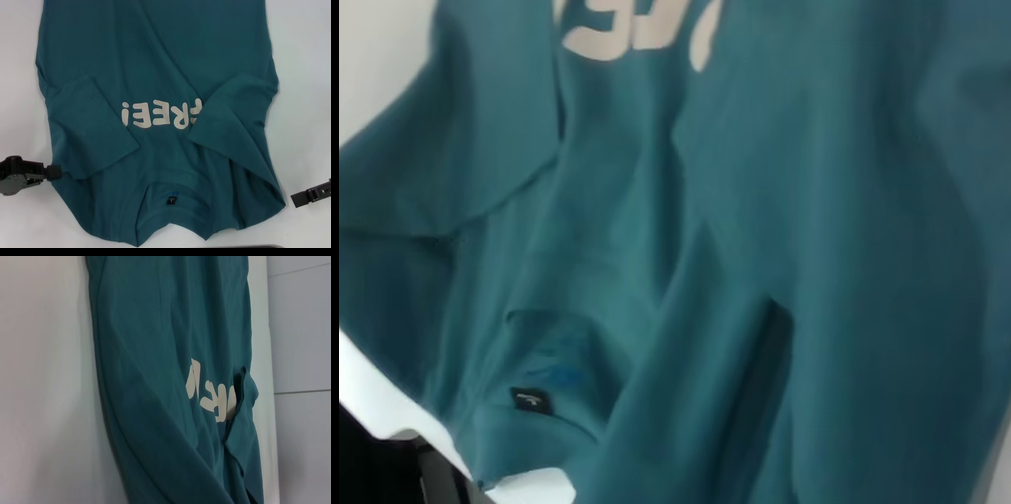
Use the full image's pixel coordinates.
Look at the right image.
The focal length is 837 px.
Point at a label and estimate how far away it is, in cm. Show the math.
Position in the image: (530, 398)
Edges: (512, 394), (551, 404)
Size in the image = √((551 − 512)² + (404 − 394)²) = 40 px
Actual size ≈ 1.7 cm
Distance = focal length × actual size / size in the image = 837 × 1.7 / 40 = 35.6 cm
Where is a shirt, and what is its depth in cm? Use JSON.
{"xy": [839, 346], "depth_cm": 21.6}
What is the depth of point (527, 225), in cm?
41.0
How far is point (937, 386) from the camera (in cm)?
21.5
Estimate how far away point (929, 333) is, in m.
0.214
